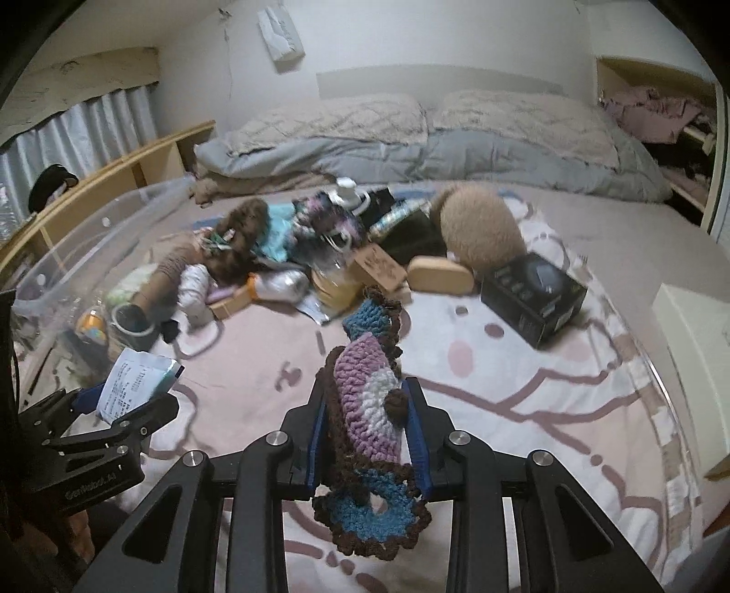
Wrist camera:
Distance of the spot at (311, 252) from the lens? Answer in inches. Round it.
14

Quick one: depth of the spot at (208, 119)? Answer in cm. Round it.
98

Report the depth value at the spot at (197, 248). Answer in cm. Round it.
48

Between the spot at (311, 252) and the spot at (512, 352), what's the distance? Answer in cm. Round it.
27

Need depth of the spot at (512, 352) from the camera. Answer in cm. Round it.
27

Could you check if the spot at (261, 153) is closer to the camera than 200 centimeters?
Yes

